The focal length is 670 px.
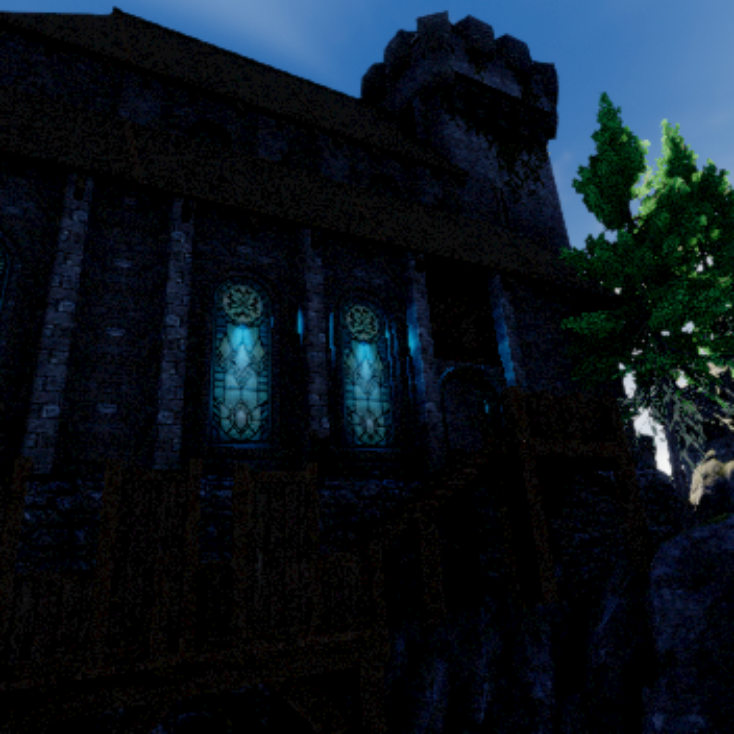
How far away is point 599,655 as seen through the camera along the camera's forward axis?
552 inches

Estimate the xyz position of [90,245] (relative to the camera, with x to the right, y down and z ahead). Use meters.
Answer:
(-5.41, -2.53, 13.92)

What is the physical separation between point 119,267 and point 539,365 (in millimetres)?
11350

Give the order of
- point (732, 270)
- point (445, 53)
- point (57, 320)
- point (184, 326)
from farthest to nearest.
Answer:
point (445, 53) > point (732, 270) > point (184, 326) > point (57, 320)

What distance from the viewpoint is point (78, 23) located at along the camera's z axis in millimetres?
19999

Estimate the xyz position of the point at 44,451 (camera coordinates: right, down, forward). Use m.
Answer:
(-5.15, 1.25, 12.03)

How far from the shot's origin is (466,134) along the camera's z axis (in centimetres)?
2611

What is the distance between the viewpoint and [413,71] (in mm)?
27624

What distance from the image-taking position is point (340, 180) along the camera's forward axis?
21.6m

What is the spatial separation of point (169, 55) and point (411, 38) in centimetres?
1192

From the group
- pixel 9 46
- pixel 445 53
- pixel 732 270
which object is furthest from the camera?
pixel 445 53

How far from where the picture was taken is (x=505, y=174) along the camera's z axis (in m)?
26.5

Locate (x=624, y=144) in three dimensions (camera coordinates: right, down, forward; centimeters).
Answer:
(791, -682, 1893)

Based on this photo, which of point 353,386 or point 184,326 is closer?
point 184,326

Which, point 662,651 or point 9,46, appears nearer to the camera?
point 662,651

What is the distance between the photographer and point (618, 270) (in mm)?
17289

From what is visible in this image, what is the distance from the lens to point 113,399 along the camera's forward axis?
13.2 meters

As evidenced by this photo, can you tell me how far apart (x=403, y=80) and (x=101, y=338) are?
66.7 feet

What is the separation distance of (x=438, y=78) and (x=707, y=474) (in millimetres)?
18110

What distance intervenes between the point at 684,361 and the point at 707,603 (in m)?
6.78

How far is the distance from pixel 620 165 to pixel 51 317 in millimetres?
15241

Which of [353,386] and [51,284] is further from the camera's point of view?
[353,386]

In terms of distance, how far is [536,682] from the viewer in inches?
525
